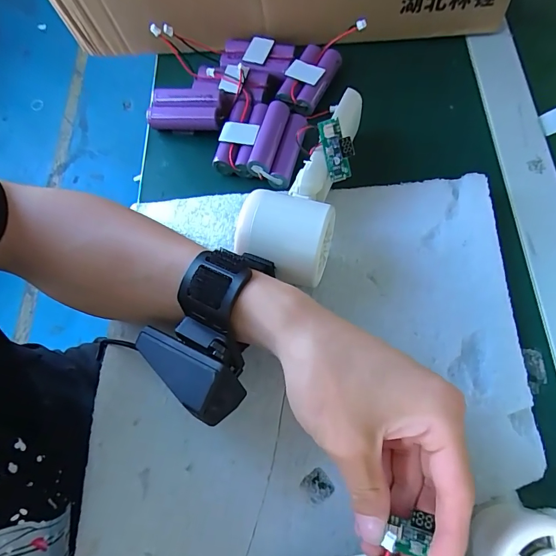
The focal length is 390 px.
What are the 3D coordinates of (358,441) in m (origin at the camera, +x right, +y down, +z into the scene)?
(0.035, 0.071, 0.162)

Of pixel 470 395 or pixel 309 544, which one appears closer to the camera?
pixel 309 544

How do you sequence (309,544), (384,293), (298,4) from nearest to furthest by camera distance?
(309,544), (384,293), (298,4)

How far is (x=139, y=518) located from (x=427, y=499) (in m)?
0.166

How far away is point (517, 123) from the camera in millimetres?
329

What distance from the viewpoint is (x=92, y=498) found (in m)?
0.233

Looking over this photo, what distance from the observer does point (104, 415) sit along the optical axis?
0.255 m

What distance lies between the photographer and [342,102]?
0.308 meters

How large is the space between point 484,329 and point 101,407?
0.261m

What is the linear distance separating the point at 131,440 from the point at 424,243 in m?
0.241

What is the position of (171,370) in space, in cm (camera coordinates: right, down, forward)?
(-5.8, 5.2, 21.2)

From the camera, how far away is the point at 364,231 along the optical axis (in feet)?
0.949

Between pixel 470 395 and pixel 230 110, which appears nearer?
pixel 470 395

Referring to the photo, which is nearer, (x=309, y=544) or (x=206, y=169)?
(x=309, y=544)

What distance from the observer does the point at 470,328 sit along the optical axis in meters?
0.253

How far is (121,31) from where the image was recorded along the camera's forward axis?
1.242 feet

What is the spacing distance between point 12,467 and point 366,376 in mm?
240

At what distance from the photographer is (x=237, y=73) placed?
0.352 meters

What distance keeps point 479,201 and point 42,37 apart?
1846mm

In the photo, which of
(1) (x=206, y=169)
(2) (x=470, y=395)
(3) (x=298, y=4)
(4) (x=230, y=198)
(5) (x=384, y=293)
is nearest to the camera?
(2) (x=470, y=395)

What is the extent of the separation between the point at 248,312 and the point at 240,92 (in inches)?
9.12

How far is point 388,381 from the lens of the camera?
0.169 metres

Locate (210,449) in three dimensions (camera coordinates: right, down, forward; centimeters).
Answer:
(-4.2, 10.8, 23.6)
